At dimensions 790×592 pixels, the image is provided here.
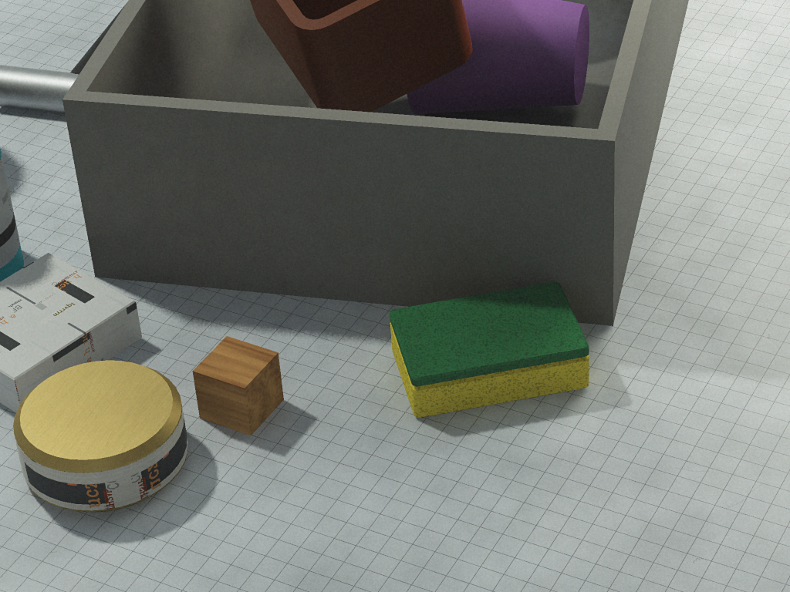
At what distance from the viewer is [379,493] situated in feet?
3.319

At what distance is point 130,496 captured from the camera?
3.301ft

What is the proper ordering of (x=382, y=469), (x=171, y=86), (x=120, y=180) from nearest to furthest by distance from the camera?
(x=382, y=469) < (x=120, y=180) < (x=171, y=86)

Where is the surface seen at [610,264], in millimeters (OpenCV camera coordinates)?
(115, -17, 1083)

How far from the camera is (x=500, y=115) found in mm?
1279

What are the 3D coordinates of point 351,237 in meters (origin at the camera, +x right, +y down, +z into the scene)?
(-0.024, -0.032, 1.111)

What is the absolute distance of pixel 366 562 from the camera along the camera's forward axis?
0.974 m

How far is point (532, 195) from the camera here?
42.01 inches

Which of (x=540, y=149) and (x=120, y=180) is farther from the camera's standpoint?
(x=120, y=180)

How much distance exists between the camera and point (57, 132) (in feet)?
4.259

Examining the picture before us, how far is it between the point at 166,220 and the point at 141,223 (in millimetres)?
16

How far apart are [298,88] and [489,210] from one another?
0.280 m

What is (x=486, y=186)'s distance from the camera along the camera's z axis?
3.511 feet

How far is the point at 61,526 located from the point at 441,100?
0.387 meters

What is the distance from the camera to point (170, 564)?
0.980 metres

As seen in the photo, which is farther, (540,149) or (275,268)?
(275,268)

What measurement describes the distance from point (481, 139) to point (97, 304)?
9.06 inches
